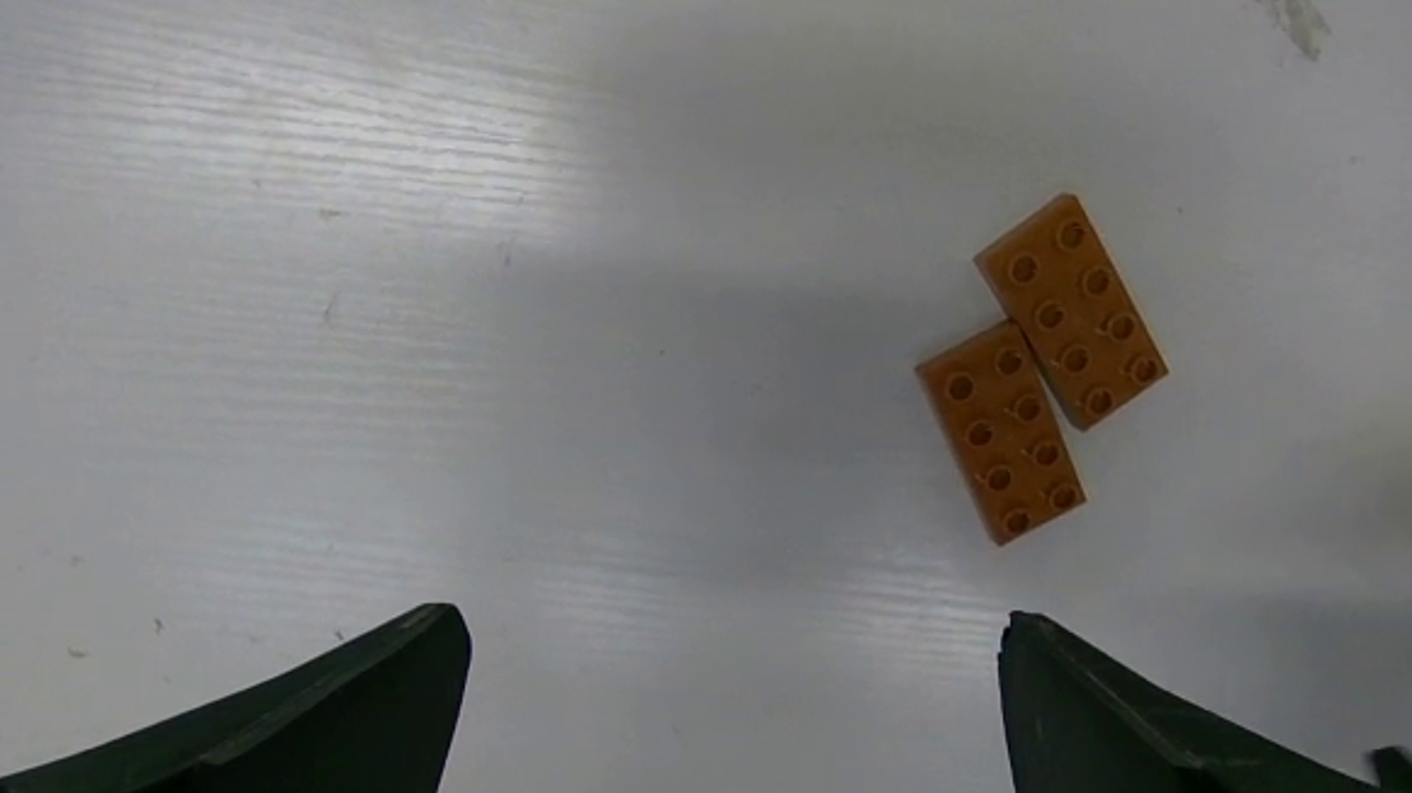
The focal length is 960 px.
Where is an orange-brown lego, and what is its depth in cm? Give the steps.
Position in the image: (1052, 273)
Opposite edges: (1028, 340), (1121, 283)
Apparent size = √((1121 − 1028)² + (340 − 283)²) = 109 px
True size ≈ 3.1 cm
Distance from the camera = focal length × true size / apparent size = 960 × 3.1 / 109 = 27.3 cm
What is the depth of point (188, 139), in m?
0.239
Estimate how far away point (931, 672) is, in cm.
32.5
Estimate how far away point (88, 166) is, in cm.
23.8
